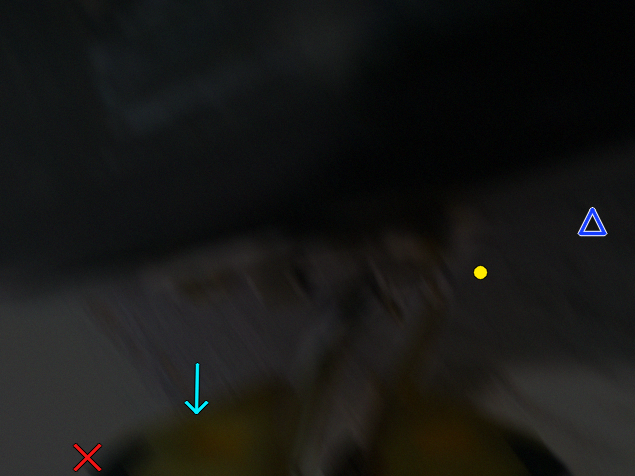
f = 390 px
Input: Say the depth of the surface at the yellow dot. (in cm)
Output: about 8.9 cm
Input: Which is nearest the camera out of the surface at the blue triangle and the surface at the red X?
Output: the surface at the blue triangle
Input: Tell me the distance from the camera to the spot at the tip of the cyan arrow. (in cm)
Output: about 6.7 cm
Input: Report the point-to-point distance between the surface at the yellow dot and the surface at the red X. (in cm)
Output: about 15.9 cm
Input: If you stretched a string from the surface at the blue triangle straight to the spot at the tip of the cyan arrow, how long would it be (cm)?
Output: about 8.6 cm
